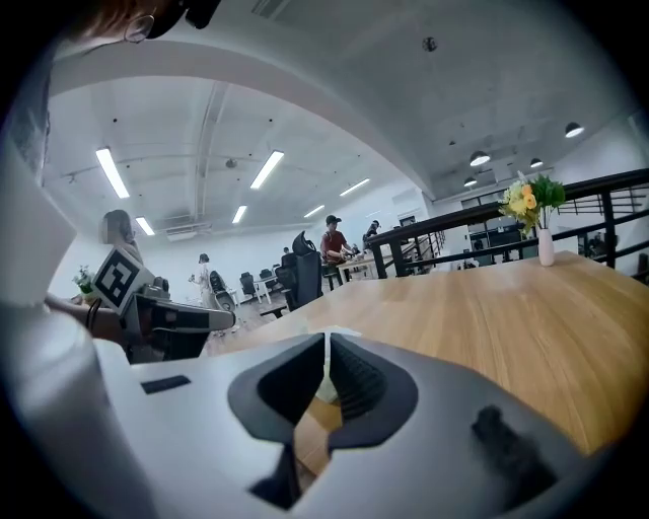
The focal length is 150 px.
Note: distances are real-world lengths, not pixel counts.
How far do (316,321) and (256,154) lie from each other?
397.5 cm

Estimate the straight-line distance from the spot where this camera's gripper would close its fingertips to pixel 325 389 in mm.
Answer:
163

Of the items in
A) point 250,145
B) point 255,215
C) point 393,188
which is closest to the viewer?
point 250,145

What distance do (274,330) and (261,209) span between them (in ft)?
20.407

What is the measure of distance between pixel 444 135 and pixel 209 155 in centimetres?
545.4

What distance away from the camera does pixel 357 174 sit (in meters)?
5.080

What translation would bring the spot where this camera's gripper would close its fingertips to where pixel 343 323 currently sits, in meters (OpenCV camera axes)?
(0.056, 0.149, 0.353)

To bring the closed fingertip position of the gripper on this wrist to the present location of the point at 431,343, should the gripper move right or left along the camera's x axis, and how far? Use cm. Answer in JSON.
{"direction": "right", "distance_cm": 21.4}

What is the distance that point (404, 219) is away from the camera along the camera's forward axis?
4.959m

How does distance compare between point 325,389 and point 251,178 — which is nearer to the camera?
point 325,389

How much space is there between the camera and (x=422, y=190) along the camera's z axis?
4058 millimetres

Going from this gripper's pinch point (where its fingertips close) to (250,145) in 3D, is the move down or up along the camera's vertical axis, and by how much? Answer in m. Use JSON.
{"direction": "up", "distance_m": 2.506}

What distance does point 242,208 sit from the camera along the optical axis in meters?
3.871

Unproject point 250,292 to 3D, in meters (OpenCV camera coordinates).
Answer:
(-2.819, 1.212, 5.246)

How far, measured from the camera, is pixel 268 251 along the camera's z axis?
598.7 centimetres

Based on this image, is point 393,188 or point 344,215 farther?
point 344,215

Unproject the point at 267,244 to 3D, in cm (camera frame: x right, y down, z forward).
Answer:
(-246.2, -60.6, 600.4)

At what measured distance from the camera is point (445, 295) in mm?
409

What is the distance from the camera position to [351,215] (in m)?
5.839

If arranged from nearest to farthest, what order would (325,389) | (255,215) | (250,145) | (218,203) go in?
(325,389)
(250,145)
(218,203)
(255,215)

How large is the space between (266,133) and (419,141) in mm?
3689

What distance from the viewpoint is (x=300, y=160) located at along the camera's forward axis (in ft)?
12.262

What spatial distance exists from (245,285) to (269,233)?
2.282 metres

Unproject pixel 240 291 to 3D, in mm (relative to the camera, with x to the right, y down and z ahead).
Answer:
(-3261, 1200, 5265)

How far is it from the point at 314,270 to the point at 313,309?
380 mm

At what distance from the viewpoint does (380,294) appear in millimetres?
620

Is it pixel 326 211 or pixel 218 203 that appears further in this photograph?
pixel 326 211
